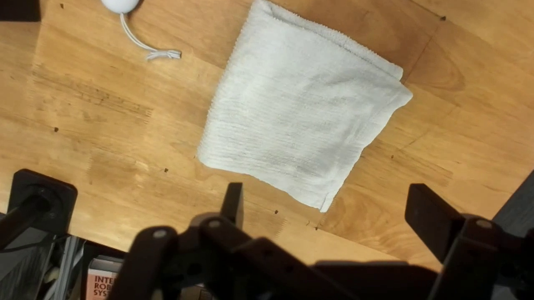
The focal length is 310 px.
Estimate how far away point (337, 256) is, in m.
0.47
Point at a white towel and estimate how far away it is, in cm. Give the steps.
Pixel: (300, 104)
Opposite edges: (273, 186), (339, 32)
Size in pixels = √((339 - 273)² + (186 - 32)²) = 168 px
Actual size ≈ 20.3 cm
Depth = focal length × actual size / size in pixels = 310 × 20.3 / 168 = 37.5 cm
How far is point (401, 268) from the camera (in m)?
0.09
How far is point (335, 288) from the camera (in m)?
0.07
